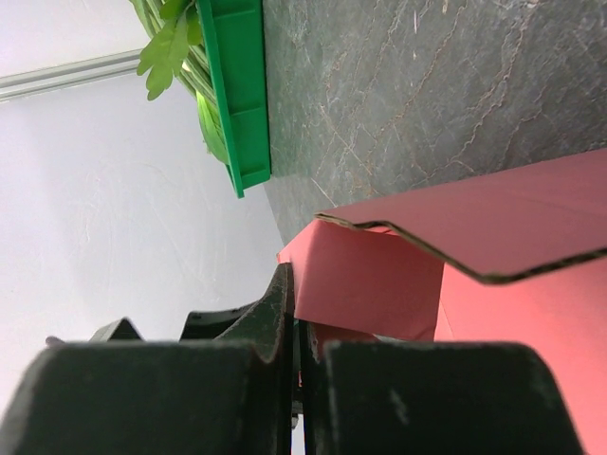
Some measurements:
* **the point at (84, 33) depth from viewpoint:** 63 centimeters
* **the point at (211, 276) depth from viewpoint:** 75 centimeters
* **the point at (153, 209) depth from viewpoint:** 74 centimeters
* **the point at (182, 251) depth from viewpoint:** 74 centimeters
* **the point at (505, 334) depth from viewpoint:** 16 centimeters
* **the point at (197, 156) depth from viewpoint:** 76 centimeters
